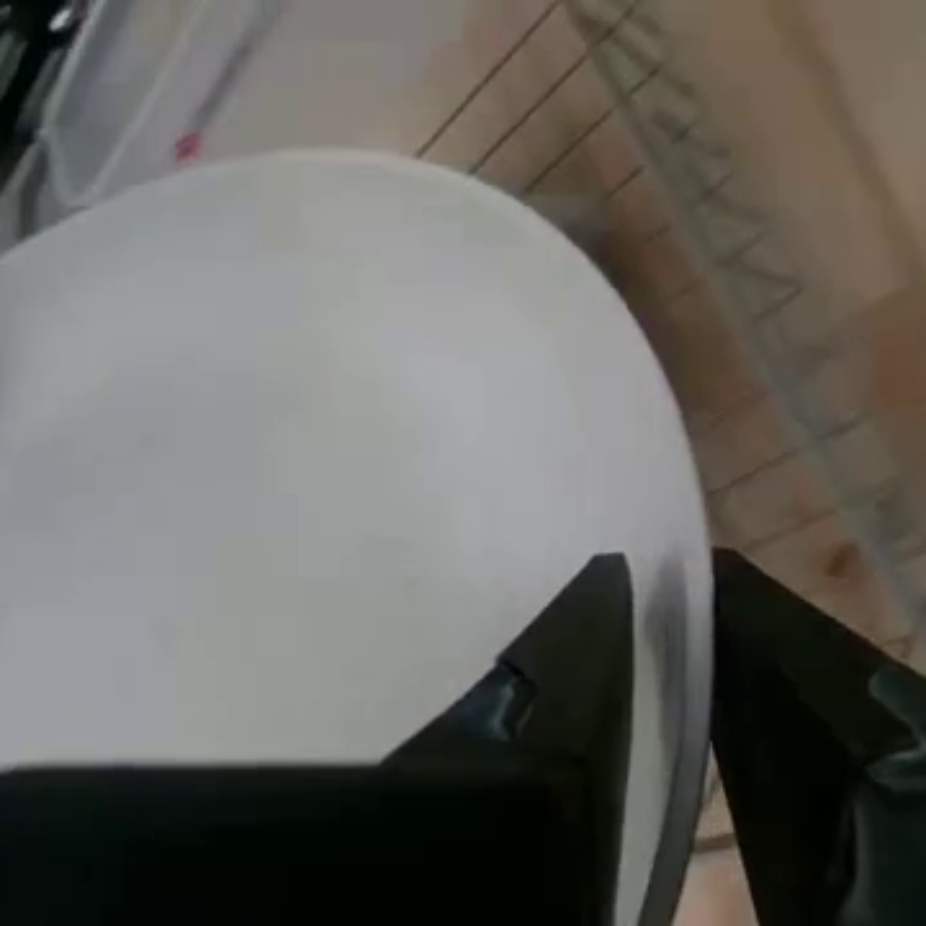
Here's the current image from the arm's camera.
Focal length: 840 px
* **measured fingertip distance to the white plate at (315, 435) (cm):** 8.0
